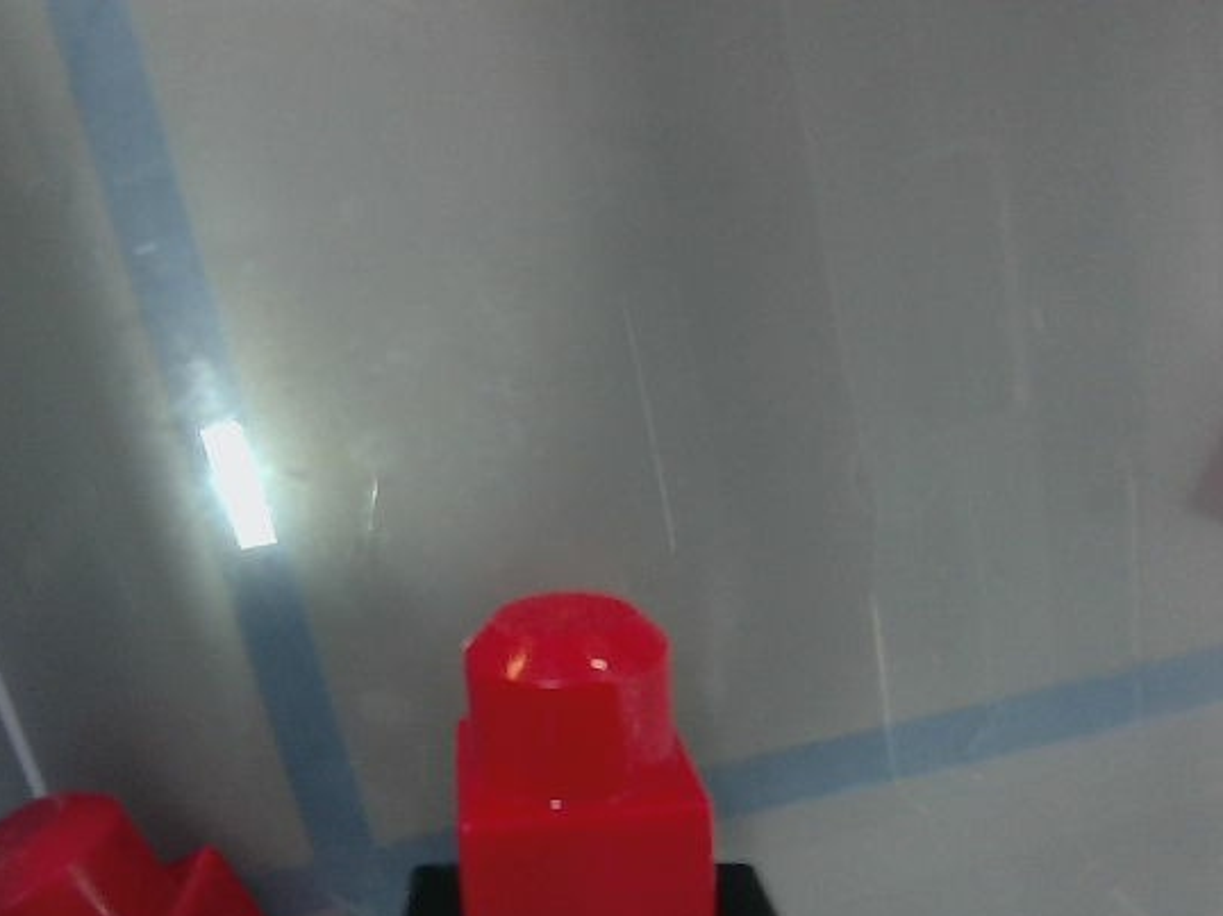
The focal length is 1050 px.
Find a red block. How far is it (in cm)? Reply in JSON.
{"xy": [589, 898], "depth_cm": 13.0}
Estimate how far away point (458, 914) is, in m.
0.142
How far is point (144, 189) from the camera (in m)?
0.141
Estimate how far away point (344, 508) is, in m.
0.154
